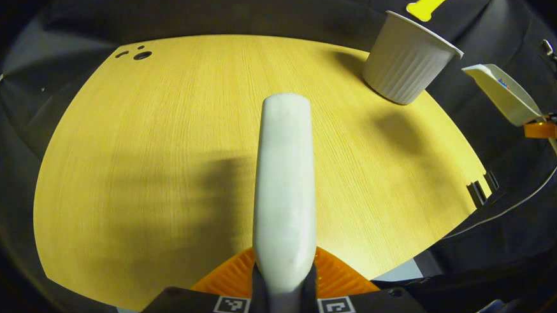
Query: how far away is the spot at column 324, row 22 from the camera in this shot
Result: 51.1 centimetres
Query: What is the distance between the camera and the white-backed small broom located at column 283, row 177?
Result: 11.6 centimetres
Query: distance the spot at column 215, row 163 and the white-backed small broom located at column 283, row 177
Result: 16.7 centimetres
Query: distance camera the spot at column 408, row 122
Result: 40.8 centimetres
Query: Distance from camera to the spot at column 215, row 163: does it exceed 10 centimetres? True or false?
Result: True
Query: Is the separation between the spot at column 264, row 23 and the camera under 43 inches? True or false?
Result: True
